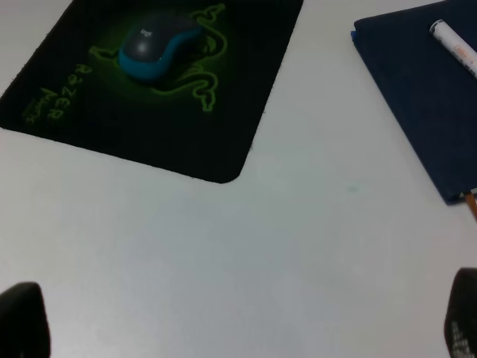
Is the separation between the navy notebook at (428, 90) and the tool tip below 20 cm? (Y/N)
N
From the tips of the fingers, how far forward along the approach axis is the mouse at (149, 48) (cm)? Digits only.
36.5
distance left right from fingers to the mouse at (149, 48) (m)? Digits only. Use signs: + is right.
-0.073
